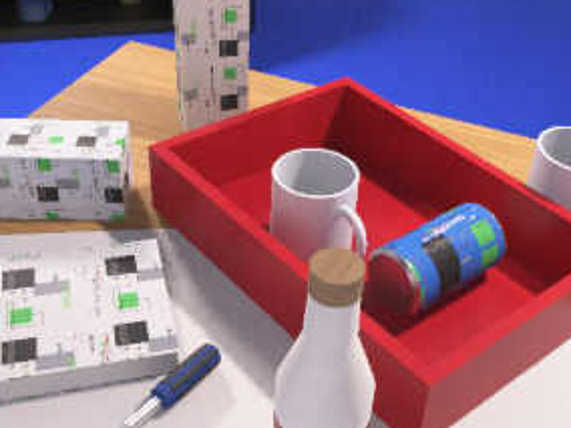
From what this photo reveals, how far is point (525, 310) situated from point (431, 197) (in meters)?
0.257

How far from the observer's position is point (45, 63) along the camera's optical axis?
2465 millimetres

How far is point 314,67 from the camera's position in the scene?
252.8 centimetres

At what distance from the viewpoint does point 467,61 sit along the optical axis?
2.613 metres

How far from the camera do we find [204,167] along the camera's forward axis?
85.1 centimetres

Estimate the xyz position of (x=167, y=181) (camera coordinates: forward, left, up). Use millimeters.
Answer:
(800, 113, 31)

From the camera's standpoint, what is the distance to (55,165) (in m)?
0.791

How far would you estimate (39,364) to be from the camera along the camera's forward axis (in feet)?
2.121

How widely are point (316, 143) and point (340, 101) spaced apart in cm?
5.6

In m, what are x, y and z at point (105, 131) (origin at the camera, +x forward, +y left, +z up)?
(0.826, 0.177, 0.082)

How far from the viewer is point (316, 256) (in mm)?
443

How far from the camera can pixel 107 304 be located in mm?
702

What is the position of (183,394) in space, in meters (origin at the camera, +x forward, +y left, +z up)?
(0.646, 0.079, -0.141)

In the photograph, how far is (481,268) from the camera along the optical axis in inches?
29.23
